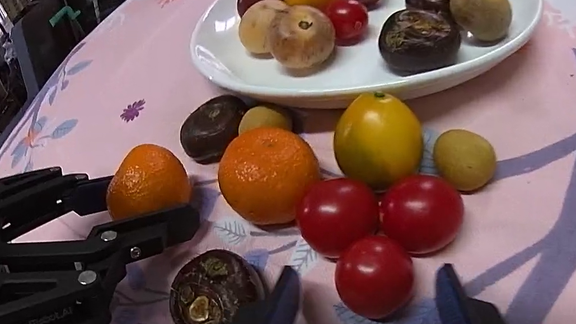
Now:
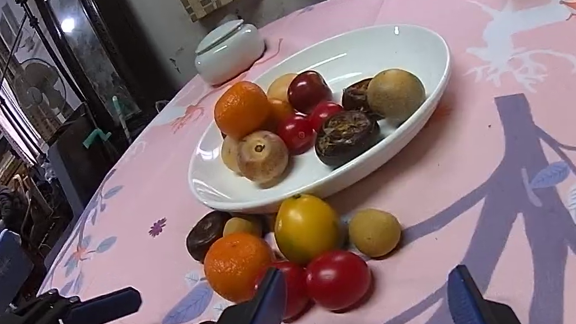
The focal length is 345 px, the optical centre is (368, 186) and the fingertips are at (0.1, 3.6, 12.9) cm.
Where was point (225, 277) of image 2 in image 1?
[259, 189]
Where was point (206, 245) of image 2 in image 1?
[214, 140]
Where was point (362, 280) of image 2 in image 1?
[457, 218]
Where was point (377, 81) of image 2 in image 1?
out of view
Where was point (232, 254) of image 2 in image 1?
[270, 156]
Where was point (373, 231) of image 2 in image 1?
[475, 158]
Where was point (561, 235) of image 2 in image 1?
out of view
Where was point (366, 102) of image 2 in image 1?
[445, 7]
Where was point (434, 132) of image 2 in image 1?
[513, 62]
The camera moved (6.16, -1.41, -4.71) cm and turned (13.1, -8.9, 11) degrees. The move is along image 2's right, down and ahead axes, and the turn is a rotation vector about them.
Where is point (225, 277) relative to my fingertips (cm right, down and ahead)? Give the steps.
Same point in image 1: (259, 189)
Lens distortion: too large to triangulate
Depth by eye ≈ 17.9 cm
Right of the camera ≈ -8.1 cm
Down from the camera ≈ 5.2 cm
From the fingertips = (right, down, depth) − fingertips = (-8.1, 5.2, 17.9) − (0.1, 3.6, 12.9) = (-8.2, 1.6, 5.0) cm
Between the fingers? no
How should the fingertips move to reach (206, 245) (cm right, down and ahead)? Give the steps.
Same point in image 1: (214, 140)
Lens distortion: too large to triangulate
Depth by eye ≈ 22.8 cm
Right of the camera ≈ -11.8 cm
Down from the camera ≈ 4.3 cm
From the fingertips = (right, down, depth) − fingertips = (-11.8, 4.3, 22.8) − (0.1, 3.6, 12.9) = (-11.9, 0.7, 9.9) cm
Between the fingers? no
